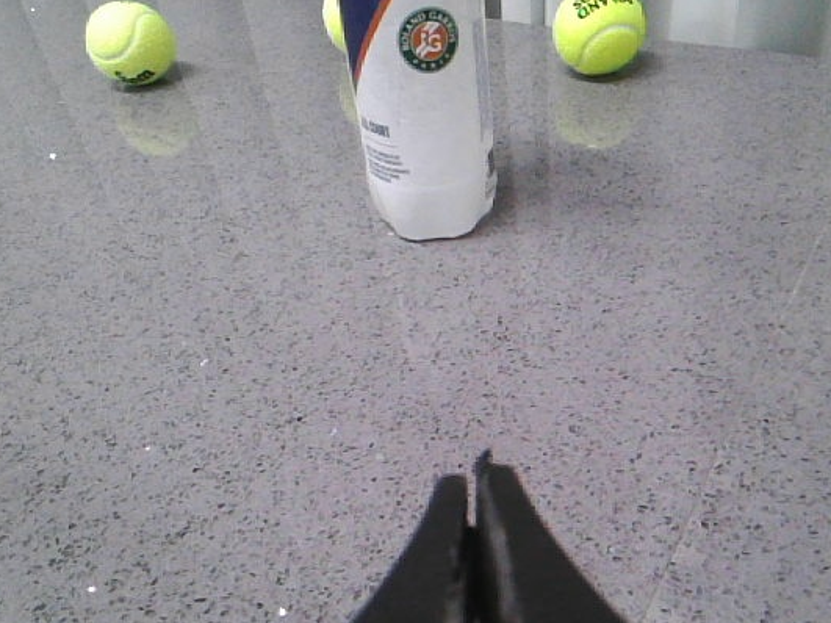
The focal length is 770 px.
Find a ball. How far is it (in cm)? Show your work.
Position in the image: (598, 28)
Edges: (554, 38), (644, 16)
Size in the image = √((644 − 554)² + (38 − 16)²) = 93 px
True size ≈ 6.6 cm
Distance = focal length × true size / size in the image = 770 × 6.6 / 93 = 54.6 cm
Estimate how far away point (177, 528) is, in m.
0.297
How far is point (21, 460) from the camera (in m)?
0.332
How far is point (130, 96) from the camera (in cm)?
64.5
